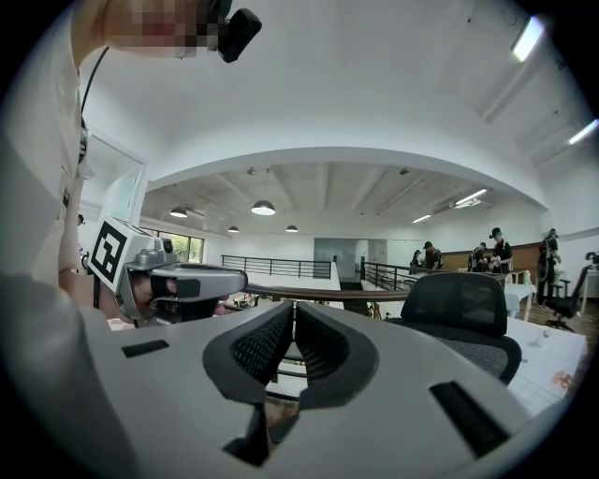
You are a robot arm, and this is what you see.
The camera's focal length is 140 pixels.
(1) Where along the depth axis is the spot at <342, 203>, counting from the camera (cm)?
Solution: Depth: 605.5 centimeters.
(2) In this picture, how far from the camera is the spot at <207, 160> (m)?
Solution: The spot at <207, 160> sits about 1.297 meters away.
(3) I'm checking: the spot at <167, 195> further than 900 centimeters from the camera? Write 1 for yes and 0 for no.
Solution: 0
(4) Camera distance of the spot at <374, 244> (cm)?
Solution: 675.4 centimeters.
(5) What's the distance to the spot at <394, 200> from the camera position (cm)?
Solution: Looks like 471.4 centimeters.
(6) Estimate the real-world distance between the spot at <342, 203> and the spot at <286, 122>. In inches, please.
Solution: Somewhere around 209.3 inches.
